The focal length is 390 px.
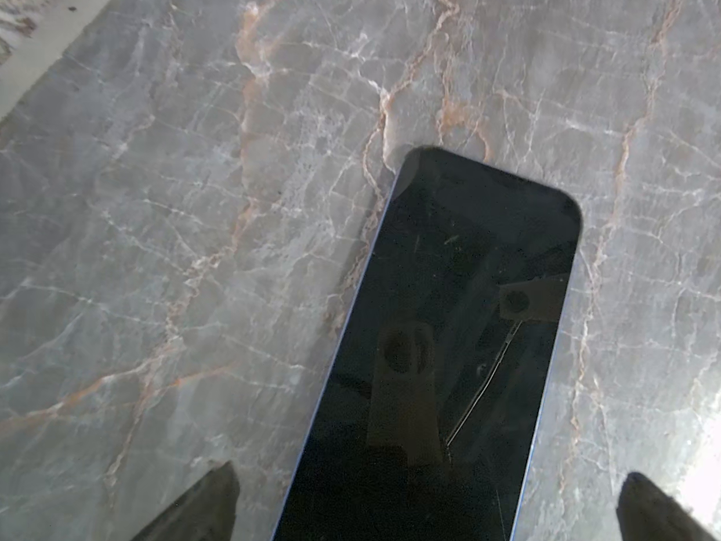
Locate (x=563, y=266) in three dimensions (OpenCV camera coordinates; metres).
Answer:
(0.074, -0.001, 0.130)

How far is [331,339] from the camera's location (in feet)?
0.47

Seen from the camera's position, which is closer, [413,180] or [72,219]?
[413,180]

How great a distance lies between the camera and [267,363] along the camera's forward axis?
145mm

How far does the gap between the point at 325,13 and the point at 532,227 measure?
0.394 ft

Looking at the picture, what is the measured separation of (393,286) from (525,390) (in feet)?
0.18

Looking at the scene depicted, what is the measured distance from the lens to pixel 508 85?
0.15 meters

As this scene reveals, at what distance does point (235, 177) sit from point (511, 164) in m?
0.11

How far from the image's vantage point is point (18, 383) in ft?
0.51

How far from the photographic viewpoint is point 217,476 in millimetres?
95

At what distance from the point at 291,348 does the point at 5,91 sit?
164mm

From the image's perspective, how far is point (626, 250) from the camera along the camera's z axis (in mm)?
133

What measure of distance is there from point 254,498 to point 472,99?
0.517ft

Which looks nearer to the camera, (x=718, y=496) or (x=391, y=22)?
(x=718, y=496)

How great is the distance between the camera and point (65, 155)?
0.555 ft

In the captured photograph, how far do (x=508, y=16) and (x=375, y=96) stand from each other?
0.07 m

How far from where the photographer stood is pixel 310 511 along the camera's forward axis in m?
0.13

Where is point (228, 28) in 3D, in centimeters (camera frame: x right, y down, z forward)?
(-5.2, -9.3, 17.0)

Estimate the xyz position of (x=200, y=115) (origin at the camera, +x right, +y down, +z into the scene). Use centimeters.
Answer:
(-6.0, -5.7, 16.5)

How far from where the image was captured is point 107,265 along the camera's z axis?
0.522 feet
